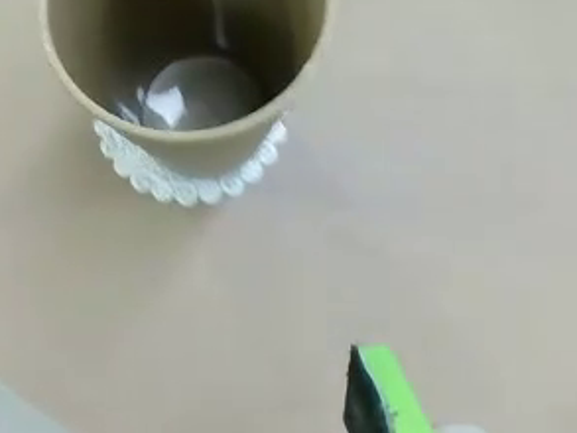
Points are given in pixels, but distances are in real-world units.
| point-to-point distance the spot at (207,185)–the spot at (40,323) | 4 in. |
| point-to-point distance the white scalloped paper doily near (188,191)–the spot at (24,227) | 3 in. |
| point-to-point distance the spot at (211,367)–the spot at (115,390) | 2 in. |
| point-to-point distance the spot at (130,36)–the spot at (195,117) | 3 in. |
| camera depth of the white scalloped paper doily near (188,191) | 14 in. |
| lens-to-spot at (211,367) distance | 13 in. |
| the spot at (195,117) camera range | 14 in. |
